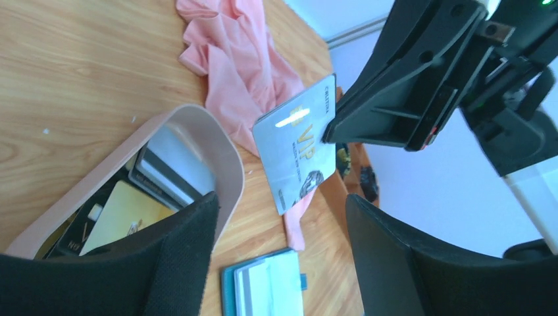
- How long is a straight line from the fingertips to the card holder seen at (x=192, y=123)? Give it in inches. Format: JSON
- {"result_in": 5.9}
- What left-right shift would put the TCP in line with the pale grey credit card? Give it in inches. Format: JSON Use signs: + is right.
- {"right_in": 0.3}
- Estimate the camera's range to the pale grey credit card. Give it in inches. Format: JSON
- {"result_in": 6.5}
